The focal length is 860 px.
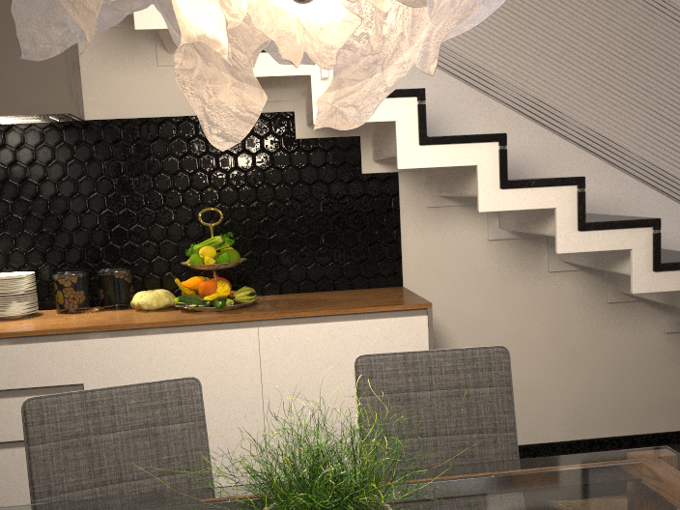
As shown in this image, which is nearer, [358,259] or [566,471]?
[566,471]

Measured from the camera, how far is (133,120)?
3814mm

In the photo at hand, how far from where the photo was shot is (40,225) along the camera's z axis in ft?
12.5

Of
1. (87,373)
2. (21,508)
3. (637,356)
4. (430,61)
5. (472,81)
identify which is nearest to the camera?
(430,61)

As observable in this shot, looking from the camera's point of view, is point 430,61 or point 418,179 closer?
point 430,61

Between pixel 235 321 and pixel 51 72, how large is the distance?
48.1 inches

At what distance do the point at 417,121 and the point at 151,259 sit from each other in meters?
1.46

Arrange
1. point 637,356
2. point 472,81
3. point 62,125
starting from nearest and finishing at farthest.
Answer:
point 472,81 → point 62,125 → point 637,356

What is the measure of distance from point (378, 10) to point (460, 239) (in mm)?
2816

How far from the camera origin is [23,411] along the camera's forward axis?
6.53 feet

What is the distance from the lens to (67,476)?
2000 millimetres

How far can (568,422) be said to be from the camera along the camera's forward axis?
13.7ft

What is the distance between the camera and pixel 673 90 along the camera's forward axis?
313cm

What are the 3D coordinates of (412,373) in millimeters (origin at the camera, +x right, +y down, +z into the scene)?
(198, 322, 2309)

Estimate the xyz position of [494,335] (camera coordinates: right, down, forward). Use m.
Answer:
(0.74, 0.39, 4.11)

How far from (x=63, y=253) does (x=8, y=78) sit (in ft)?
2.63

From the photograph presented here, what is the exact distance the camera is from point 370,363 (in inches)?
90.5

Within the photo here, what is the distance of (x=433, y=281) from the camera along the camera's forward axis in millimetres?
4052

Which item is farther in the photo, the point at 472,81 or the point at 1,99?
the point at 1,99

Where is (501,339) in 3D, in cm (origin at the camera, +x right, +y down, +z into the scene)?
(78, 41, 411)

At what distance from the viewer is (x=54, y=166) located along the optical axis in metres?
3.79

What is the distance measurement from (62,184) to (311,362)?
140 cm

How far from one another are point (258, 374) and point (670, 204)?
221 cm
